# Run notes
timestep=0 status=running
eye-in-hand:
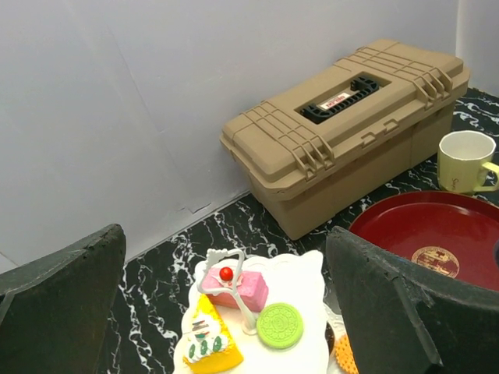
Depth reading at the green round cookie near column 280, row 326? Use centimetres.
~31.4 centimeters.
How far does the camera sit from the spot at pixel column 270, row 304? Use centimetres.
~34.4 centimeters.
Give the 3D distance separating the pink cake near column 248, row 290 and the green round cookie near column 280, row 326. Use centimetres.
~4.3 centimeters.
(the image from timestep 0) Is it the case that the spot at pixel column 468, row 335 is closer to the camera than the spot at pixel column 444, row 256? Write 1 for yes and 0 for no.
1
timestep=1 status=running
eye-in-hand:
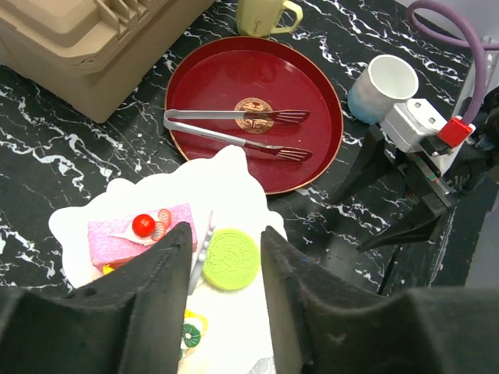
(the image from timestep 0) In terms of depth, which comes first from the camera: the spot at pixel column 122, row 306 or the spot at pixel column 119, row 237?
The spot at pixel column 119, row 237.
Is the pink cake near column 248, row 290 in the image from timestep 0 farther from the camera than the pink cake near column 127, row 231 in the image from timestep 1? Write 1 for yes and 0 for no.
1
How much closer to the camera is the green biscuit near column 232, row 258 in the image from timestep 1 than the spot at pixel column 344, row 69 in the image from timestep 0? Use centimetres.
48.3 centimeters.
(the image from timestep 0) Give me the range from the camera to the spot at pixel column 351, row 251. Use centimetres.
~12.1 centimeters.
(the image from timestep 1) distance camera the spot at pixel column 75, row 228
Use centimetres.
~21.7 centimeters.
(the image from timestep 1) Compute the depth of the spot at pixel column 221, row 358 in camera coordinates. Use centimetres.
~21.2 centimeters.
